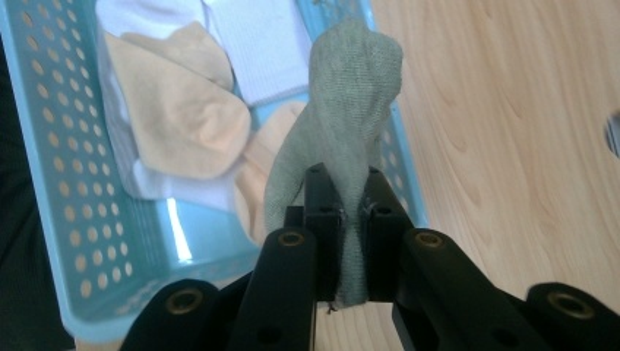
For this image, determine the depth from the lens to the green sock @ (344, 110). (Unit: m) 0.095m or so.
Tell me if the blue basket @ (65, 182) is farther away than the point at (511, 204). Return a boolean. False
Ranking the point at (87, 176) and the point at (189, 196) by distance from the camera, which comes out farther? The more distant is the point at (189, 196).
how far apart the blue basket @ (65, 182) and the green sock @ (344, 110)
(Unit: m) About 0.184m.
